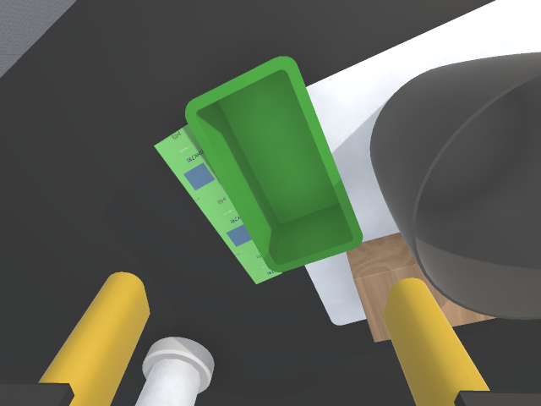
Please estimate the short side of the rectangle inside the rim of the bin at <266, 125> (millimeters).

approximately 64 millimeters

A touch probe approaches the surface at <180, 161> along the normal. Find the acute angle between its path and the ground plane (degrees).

approximately 90 degrees

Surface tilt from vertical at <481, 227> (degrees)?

approximately 5 degrees

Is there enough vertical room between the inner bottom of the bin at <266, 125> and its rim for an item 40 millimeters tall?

yes

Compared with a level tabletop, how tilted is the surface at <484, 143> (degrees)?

approximately 0 degrees

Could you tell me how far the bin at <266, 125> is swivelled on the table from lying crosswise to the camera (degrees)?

approximately 65 degrees

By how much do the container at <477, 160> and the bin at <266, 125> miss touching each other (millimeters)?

approximately 23 millimeters

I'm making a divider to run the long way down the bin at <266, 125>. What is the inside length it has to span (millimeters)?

approximately 130 millimeters

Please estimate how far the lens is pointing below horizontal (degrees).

approximately 64 degrees

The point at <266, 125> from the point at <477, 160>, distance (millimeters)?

approximately 186 millimeters

